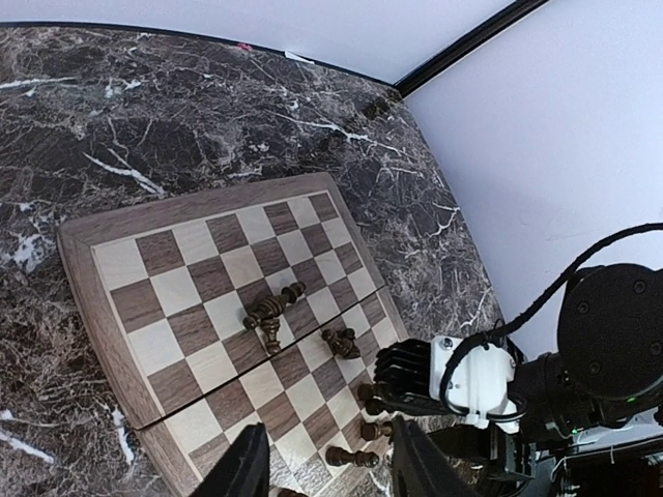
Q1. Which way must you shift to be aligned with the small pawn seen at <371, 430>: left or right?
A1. The small pawn seen at <371, 430>? right.

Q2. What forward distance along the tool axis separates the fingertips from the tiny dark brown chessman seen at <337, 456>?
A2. 10.4 cm along the approach axis.

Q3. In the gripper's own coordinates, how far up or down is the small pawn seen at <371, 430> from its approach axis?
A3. It's 17.6 cm down in the gripper's frame.

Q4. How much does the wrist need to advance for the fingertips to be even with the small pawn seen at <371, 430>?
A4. Approx. 13.5 cm.

